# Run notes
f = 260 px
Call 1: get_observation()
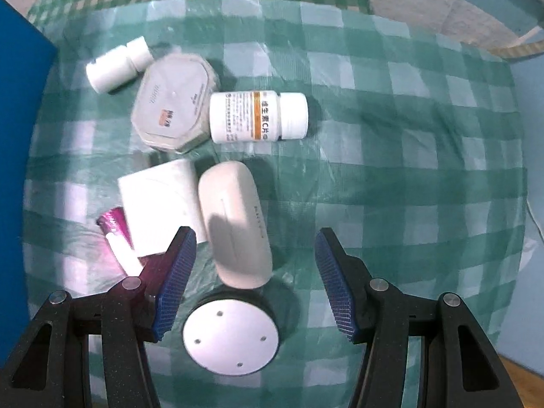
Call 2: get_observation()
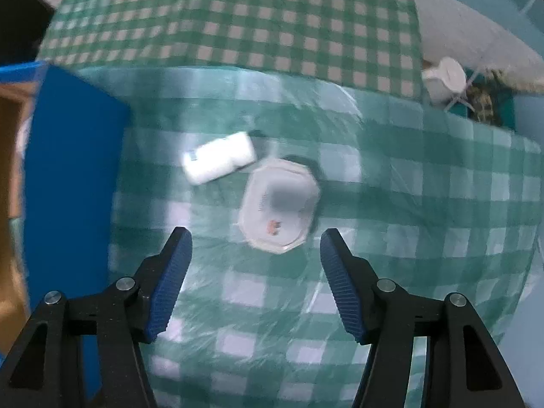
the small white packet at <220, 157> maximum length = 5.3 centimetres
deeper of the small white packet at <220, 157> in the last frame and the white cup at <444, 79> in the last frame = the white cup
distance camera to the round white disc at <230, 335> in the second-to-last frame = 13.0 centimetres
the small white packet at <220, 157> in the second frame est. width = 2.8 centimetres
